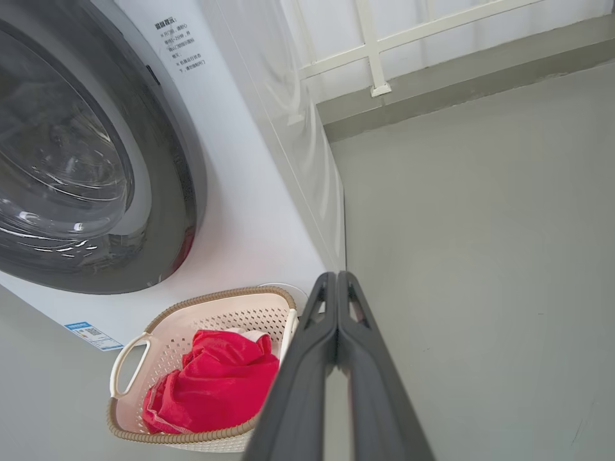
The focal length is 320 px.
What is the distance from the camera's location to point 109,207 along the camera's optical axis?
51.5 cm

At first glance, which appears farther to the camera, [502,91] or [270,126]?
[502,91]

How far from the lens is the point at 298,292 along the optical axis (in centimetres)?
56.8

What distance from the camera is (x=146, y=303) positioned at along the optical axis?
2.029 feet

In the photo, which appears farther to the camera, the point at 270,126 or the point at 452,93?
the point at 452,93

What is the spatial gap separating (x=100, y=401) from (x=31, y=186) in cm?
46.6

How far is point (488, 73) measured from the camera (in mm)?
1080

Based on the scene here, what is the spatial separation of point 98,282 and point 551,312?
0.74 metres

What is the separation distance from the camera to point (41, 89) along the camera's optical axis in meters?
0.40

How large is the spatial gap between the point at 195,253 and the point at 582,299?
62.4 cm

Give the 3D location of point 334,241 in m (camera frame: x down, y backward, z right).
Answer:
(0.022, -0.661, 0.057)

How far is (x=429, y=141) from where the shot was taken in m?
1.03

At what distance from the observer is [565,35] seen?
1.11 meters

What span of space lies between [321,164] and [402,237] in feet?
0.82

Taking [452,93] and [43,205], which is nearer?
[43,205]

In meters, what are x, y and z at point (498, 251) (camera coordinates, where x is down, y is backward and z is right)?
(0.040, -0.599, 0.374)

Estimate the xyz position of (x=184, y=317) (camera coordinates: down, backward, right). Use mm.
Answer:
(165, -601, -231)

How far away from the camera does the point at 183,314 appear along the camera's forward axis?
1.965 ft

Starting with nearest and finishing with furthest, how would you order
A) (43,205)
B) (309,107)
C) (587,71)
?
(43,205), (309,107), (587,71)

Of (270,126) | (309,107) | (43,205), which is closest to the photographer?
(270,126)

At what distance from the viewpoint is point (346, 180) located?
103.6cm

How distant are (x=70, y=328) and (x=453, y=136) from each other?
3.773ft

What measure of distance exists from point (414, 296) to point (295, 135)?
366 mm
